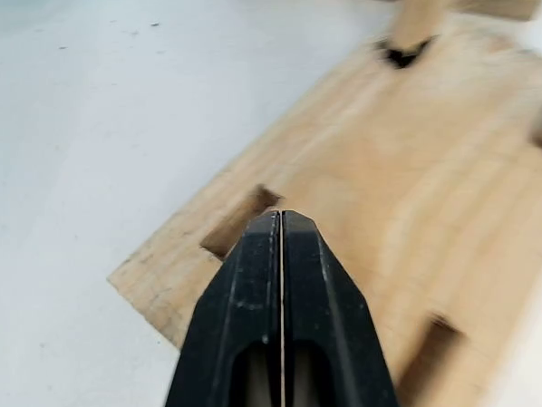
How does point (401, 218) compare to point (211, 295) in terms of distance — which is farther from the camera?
point (401, 218)

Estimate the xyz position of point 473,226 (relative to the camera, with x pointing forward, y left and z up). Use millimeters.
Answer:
(119, -89, -10)

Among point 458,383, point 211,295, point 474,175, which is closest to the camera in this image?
point 211,295

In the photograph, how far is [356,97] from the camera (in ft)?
0.504

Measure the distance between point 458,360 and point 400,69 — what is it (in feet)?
0.494

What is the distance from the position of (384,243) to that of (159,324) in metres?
0.099

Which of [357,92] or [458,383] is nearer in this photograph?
[458,383]

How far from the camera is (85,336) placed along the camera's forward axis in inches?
4.64

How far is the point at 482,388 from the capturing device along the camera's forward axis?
9.2 cm

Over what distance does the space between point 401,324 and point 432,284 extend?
2.1 cm

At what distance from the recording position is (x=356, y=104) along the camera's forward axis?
15.1 centimetres

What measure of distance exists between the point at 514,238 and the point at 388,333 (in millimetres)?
70

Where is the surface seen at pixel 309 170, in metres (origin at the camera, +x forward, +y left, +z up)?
(0.133, -0.019, 0.016)

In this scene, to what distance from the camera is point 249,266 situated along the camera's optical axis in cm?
6.6

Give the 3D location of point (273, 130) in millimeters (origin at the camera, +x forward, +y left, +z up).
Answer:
(146, -1, 38)

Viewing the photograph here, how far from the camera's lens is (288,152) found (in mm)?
137

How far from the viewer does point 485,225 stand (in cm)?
11.9

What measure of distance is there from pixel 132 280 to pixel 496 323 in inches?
5.81

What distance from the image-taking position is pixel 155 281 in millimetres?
116

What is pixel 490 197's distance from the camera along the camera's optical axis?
0.408 feet

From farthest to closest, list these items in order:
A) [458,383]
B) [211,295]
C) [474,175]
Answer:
[474,175] → [458,383] → [211,295]
